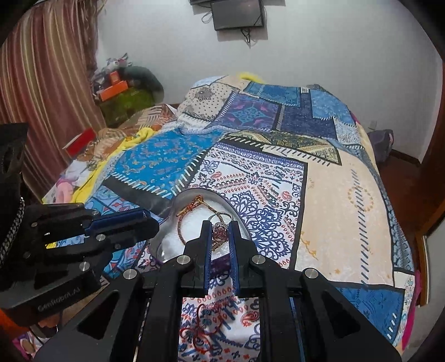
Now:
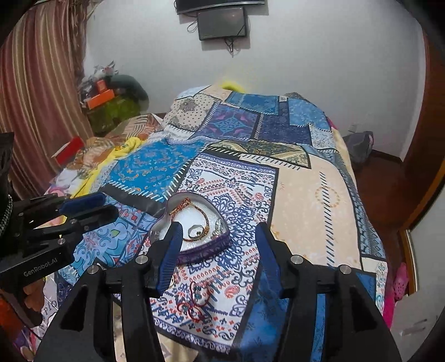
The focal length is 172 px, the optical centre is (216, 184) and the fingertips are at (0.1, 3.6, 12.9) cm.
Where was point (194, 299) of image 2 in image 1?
[202, 324]
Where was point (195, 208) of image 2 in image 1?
[209, 208]
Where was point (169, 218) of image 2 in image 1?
[176, 219]
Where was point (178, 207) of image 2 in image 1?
[188, 206]
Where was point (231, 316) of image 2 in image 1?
[246, 349]
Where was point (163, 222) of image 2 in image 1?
[169, 224]
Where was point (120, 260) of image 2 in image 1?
[117, 266]
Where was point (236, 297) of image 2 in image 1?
[254, 325]
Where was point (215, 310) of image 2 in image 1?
[228, 340]
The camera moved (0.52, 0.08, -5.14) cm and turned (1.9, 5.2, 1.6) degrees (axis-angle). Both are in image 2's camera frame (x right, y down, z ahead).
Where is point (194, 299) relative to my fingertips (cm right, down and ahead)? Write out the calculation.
Same point in image 1: (202, 324)
Lens distortion: too large to triangulate
Depth: about 16.2 cm
Right of the camera: about -2.5 cm
Down from the camera: about 13.0 cm
From the fingertips = (right, down, depth) - fingertips = (-2.5, 13.0, 16.2) - (0.1, 3.6, 12.9) = (-2.6, 9.4, 3.3) cm
If I closed now, would that point be between the fingertips? no
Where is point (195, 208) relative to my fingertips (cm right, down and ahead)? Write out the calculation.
Same point in image 1: (209, 208)
Lens distortion: small
Corrected for the turn = (209, 208) rotated by (-1.9, -5.2, -1.6) degrees = (194, 214)
Disparity in y = 214 - 208 = 6 px, too small to triangulate
Depth: about 24.6 cm
Right of the camera = (x - centre x) * depth / focal length = (195 - 216) * 24.6 / 172 = -3.0 cm
Down from the camera = (y - centre y) * depth / focal length = (208 - 184) * 24.6 / 172 = 3.4 cm
From the fingertips = (right, down, depth) - fingertips = (-3.0, 3.4, 24.6) - (0.1, 3.6, 12.9) = (-3.1, -0.2, 11.7) cm
If I closed now, would that point be between the fingertips? no
